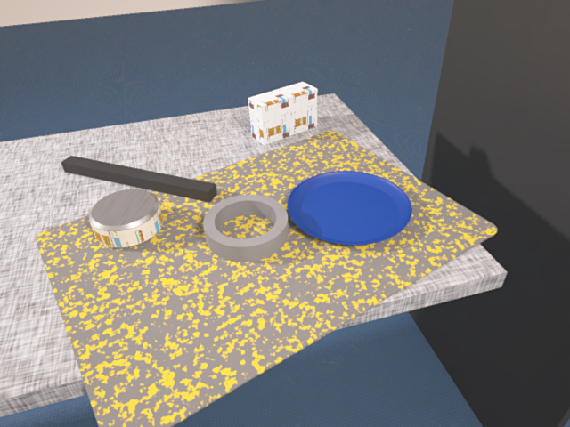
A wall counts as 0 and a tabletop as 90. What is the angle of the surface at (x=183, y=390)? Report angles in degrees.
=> 90 deg
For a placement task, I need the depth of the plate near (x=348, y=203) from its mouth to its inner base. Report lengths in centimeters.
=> 1 centimetre
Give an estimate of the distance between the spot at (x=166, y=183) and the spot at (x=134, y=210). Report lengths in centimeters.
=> 9 centimetres
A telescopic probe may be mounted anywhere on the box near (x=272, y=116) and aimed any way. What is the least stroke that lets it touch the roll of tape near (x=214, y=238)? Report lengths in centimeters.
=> 18 centimetres
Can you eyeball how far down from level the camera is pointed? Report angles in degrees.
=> 38 deg
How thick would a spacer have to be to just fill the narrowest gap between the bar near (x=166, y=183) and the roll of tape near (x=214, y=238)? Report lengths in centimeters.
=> 4 centimetres
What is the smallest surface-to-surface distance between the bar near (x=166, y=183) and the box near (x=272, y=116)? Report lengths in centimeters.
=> 15 centimetres
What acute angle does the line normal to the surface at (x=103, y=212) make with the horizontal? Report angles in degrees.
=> 90 deg
